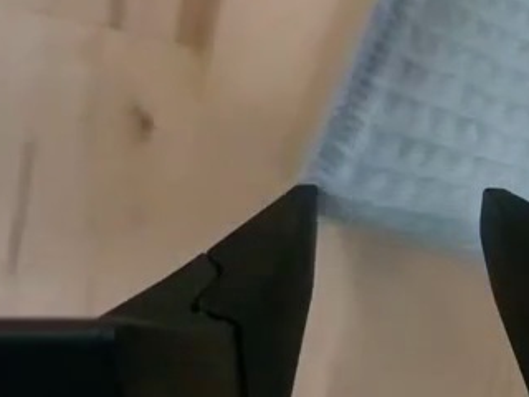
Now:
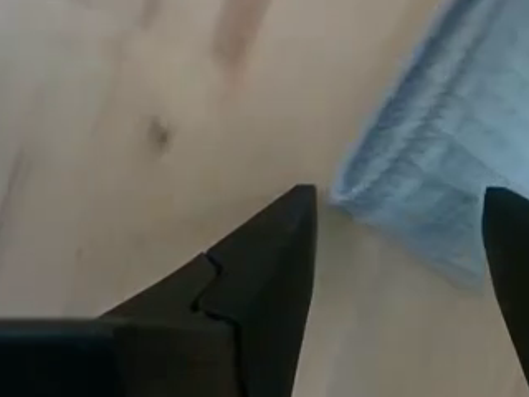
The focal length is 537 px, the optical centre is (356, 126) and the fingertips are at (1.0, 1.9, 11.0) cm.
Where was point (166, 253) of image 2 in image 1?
[169, 238]
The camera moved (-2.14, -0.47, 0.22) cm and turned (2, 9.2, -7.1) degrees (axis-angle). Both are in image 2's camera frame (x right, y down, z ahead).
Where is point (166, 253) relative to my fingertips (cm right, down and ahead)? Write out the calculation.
Match in image 1: (169, 238)
Lens distortion: small
Without the rotation = (169, 238) rotated by (-2, -9.2, 7.1) degrees = (49, 235)
Disparity in x = 49 - 166 = -117 px
Pixels from centre = 49 - 356 = -307 px
Depth = (focal length * move right - pixels from centre * move ahead) / disparity = (537 * (-2.14) - (-307) * 0.22) / (-117) = (-1149.18 - (-67.54)) / (-117) = -1081.64 / (-117) = 9.2 cm
Right of the camera = (x - centre x) * depth / focal length = (166 - 356) * 9.2 / 537 = -3.3 cm
Down from the camera = (y - centre y) * depth / focal length = (253 - 126) * 9.2 / 537 = 2.2 cm
Offset = (right, down, depth) - fingertips = (-3.3, 2.2, 9.2) - (1.0, 1.9, 11.0) = (-4.3, 0.3, -1.8) cm
Between the fingers? maybe
